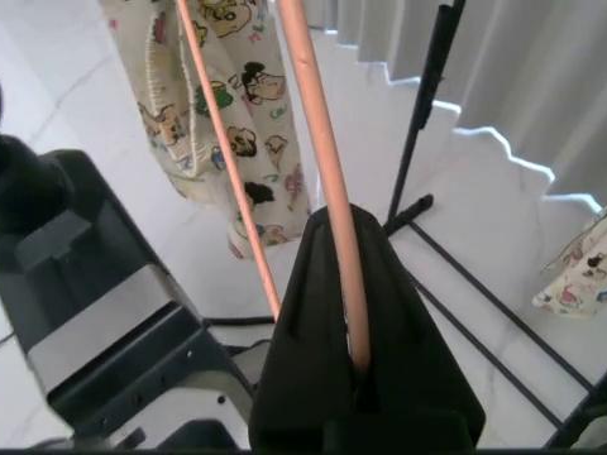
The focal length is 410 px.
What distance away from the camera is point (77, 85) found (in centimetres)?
164.6

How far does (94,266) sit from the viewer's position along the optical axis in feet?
1.349

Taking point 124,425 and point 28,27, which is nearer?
point 124,425

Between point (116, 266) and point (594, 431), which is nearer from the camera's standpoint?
point (116, 266)

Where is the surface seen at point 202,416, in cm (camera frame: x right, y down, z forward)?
(-8.5, 15.9, 34.3)

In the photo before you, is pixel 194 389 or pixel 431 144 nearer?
pixel 194 389

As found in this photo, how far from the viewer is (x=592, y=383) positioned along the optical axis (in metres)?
1.032

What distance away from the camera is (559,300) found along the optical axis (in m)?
0.693

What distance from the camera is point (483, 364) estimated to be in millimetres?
1066

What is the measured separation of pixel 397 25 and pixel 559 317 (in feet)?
3.666

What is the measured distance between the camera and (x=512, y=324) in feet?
3.681

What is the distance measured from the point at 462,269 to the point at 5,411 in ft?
4.291

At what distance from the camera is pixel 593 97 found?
3.720 feet

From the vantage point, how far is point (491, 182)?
1.383 metres

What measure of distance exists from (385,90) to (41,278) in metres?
1.476

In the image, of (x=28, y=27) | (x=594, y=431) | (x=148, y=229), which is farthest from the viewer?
(x=28, y=27)

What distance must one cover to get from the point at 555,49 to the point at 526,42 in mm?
87

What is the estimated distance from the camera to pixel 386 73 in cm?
166.4

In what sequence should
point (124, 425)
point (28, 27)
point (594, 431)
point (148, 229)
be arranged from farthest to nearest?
point (28, 27)
point (148, 229)
point (594, 431)
point (124, 425)

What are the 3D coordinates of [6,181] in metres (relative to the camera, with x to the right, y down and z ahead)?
(-0.281, -0.044, 0.381)

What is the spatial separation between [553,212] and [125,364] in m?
1.365

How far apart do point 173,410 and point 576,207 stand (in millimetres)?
1412

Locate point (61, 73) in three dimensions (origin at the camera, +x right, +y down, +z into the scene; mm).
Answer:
(-1014, -644, 1687)
